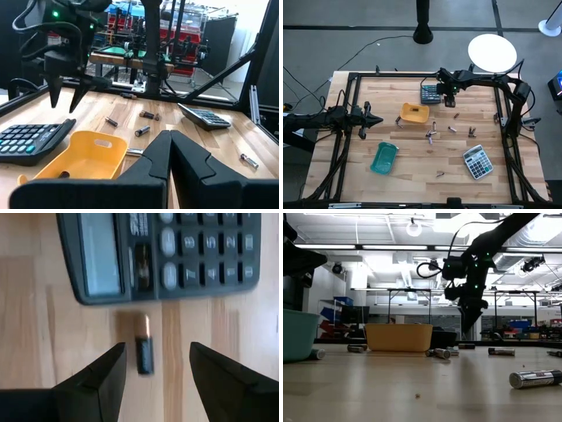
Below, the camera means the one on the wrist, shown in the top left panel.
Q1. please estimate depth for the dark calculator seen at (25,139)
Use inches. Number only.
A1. 14.8

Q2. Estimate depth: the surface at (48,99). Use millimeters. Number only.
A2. 646

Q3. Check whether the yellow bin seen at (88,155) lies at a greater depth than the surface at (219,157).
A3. no

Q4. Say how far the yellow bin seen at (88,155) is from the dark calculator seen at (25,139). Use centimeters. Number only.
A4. 12.1

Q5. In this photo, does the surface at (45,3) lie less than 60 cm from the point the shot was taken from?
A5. yes

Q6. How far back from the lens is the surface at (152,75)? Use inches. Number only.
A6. 29.2

